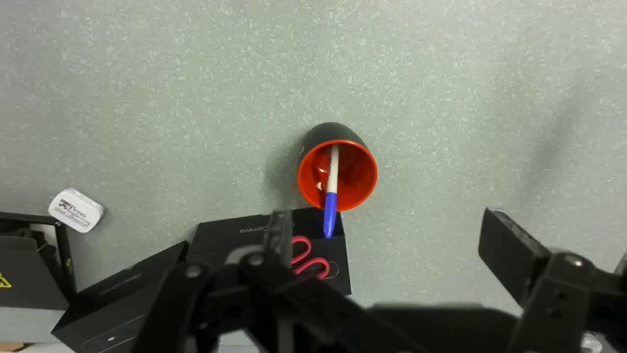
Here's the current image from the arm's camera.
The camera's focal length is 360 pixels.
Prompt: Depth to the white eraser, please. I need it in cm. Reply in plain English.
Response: The camera is separated from the white eraser by 48.9 cm.

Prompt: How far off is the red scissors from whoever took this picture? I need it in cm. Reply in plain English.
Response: From the viewpoint of this photo, the red scissors is 45.8 cm away.

